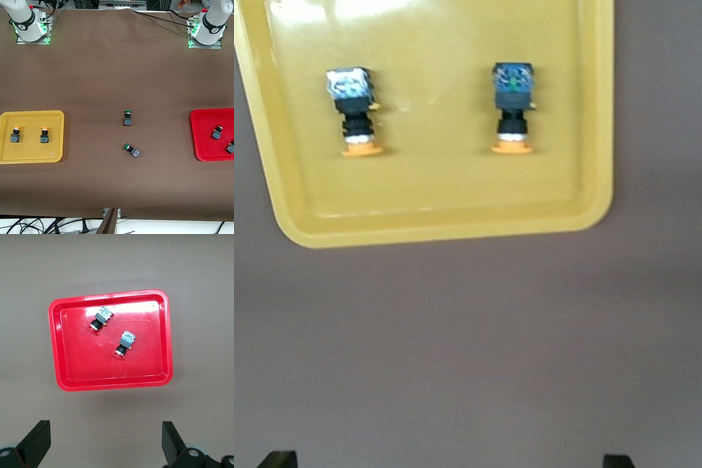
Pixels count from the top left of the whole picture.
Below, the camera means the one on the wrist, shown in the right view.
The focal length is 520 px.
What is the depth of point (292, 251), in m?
0.558
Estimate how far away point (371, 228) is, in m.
0.527
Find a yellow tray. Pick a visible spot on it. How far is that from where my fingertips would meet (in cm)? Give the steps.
Where the fingertips would meet: at (456, 465), depth ~ 16.4 cm
Yellow tray: at (260, 102), depth ~ 47.4 cm
Forward = object depth - fingertip depth = 47.4 - 16.4 = 31.0 cm
Right of the fingertips ~ -20.1 cm
Down from the fingertips ~ -22.1 cm
Distance = sqrt(forward**2 + right**2 + down**2) = sqrt(31.0**2 + (-20.1)**2 + (-22.1)**2) = 43.1 cm
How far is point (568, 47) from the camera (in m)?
0.475
